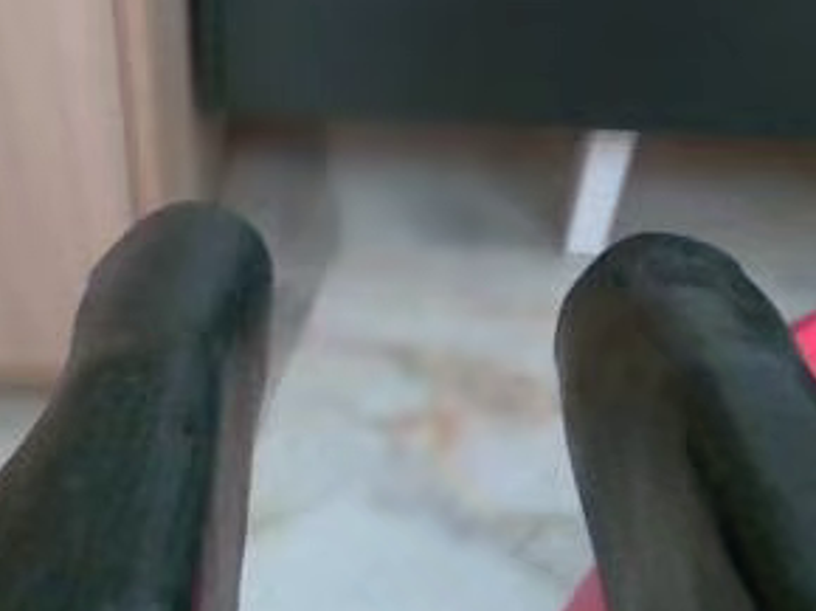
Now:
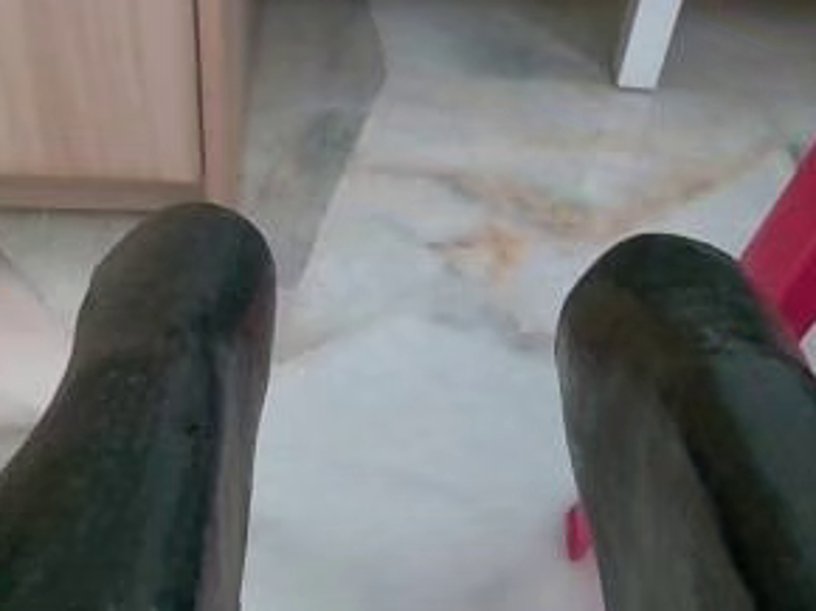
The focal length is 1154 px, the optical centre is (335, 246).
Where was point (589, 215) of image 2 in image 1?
[533, 390]
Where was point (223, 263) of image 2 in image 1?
on the gripper
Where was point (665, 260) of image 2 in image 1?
on the gripper
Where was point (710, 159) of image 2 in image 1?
hidden
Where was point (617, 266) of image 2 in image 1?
on the gripper
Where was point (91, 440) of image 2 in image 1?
on the gripper
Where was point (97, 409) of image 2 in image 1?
on the gripper
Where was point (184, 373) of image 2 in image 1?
on the gripper
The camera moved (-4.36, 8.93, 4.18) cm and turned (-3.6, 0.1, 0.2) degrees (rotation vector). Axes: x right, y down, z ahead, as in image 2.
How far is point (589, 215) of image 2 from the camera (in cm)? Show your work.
In image 1: (533, 390)
Lens distortion: small
Without the rotation = (533, 390) rotated by (3.6, -0.1, -0.2) degrees = (530, 316)
Disparity in y = 316 - 215 = 101 px
Pixels from centre = 316 - 246 = 70 px
Depth = (focal length * move down - pixels from centre * move ahead) / disparity = (1154 * 8.93 - 70 * 4.18) / 101 = (10305.22 - 292.6) / 101 = 10012.62 / 101 = 99.1 cm
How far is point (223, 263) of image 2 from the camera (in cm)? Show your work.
In image 1: it moves with the camera, so can't triangulate
Depth by eye ~ 9.4 cm
